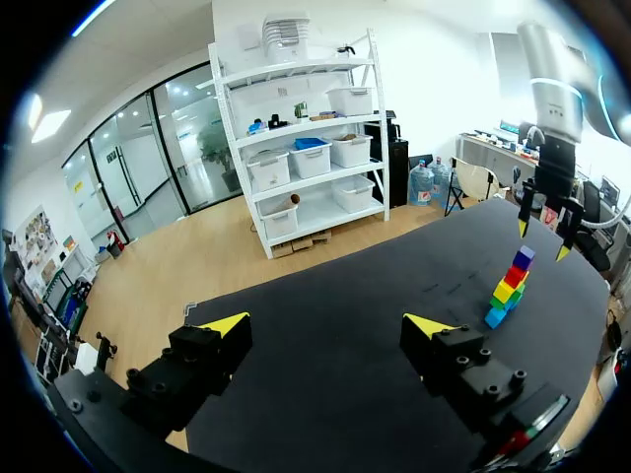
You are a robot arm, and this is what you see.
The surface at (255,271) has a depth from the camera of 1.57 m.
The segment joining the surface at (155,211) and the surface at (429,200) has a length of 3.89 m.
The surface at (429,200) sits 2.00 m from the camera.
The camera is separated from the surface at (339,176) by 1.50 m.
With the surface at (222,116) set to zero depth, the surface at (183,221) sits at 1.54 m.
The surface at (155,211) is at a depth of 2.50 m.
The camera is separated from the surface at (399,208) by 2.04 m.
As the crow flies, the surface at (222,116) to the surface at (399,208) is 1.80 m.
